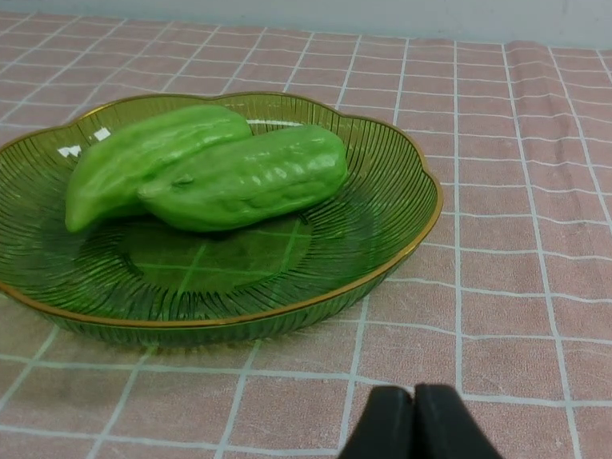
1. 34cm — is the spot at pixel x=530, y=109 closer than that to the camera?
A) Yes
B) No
B
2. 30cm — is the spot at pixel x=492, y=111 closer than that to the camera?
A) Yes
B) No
B
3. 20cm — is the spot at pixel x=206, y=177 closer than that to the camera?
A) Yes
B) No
B
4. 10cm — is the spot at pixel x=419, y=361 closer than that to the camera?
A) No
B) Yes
A
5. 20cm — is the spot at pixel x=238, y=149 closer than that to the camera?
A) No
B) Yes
A
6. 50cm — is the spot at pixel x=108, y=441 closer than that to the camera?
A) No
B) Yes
B
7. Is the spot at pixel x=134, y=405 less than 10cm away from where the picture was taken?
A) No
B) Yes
A
